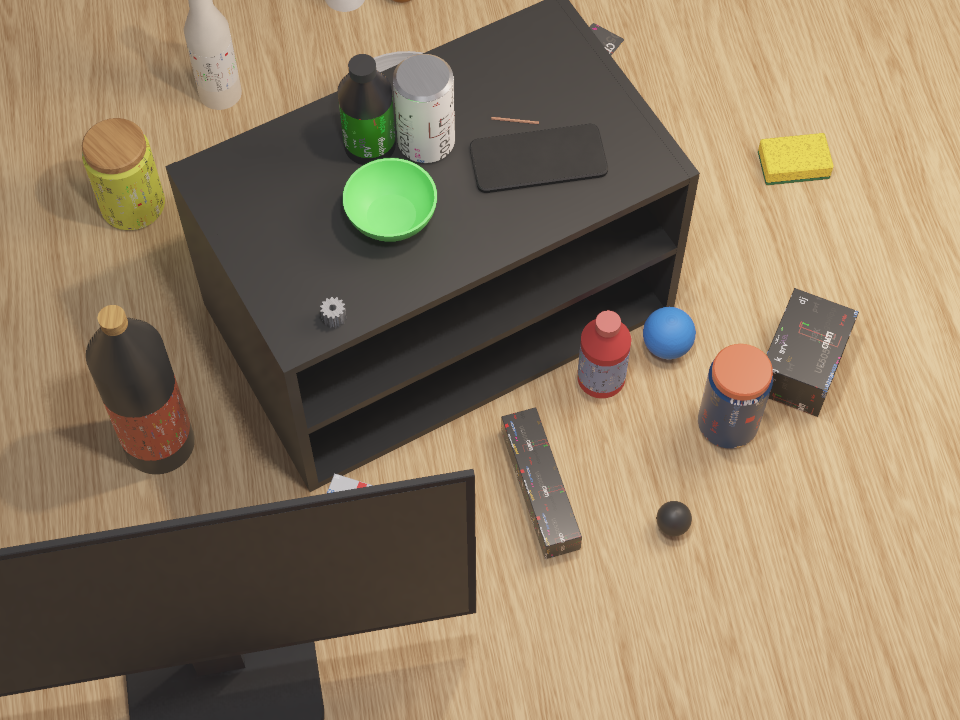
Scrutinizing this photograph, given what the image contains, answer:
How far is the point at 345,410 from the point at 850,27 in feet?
3.25

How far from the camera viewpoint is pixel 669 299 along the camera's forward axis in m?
2.18

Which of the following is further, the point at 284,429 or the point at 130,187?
the point at 130,187

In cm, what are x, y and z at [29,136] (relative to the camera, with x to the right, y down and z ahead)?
(-62.1, -30.8, 234.8)

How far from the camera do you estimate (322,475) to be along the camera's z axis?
2.08 metres

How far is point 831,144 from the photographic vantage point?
7.673 feet

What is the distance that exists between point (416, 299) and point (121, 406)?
369mm

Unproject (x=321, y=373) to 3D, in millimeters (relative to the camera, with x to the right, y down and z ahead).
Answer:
(-185, 16, 1986)

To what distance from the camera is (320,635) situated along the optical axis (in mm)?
1895

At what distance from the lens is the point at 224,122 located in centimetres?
235.9

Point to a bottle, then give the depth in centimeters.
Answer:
(366, 111), 185.9 centimeters

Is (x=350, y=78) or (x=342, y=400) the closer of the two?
(x=350, y=78)

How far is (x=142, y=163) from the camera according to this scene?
7.131ft

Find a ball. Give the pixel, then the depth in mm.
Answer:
[669,333], 2124 mm

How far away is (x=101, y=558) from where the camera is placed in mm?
1610

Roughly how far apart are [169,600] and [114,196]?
2.204 feet

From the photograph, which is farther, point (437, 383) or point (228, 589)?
point (437, 383)

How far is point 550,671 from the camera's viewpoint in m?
1.98

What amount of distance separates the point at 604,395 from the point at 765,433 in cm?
20.6
